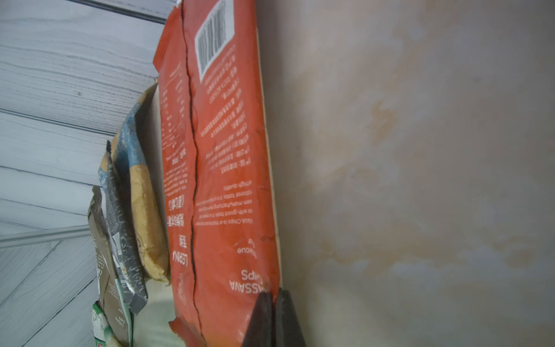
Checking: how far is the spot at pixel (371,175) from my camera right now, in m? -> I'd estimate 0.082 m.
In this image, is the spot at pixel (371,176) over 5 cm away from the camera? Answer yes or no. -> yes
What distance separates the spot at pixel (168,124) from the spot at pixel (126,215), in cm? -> Somewhere around 12.2 cm.
